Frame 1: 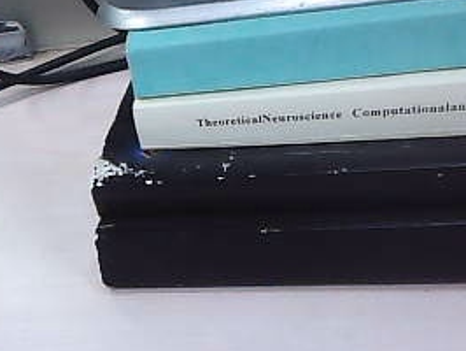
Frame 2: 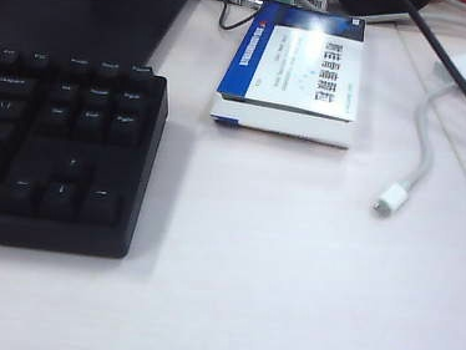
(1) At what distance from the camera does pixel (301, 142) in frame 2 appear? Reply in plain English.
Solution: Estimated at 38.8 cm.
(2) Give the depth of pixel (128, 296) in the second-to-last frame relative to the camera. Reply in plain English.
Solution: Somewhere near 33.8 cm.
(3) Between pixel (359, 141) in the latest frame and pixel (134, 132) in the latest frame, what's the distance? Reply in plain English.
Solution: roughly 16.7 cm
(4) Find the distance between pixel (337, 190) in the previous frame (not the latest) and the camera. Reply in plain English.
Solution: It's about 31.6 cm away.
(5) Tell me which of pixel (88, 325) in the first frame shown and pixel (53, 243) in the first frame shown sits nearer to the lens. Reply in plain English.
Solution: The nearer one is pixel (88, 325) in the first frame shown.
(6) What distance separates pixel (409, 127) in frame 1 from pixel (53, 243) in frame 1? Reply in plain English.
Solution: Around 17.3 cm.
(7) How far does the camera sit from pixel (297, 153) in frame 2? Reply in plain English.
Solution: I'd estimate 37.6 cm.
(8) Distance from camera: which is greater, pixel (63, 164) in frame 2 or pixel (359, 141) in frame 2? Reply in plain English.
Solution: Pixel (359, 141) in frame 2 is further away.
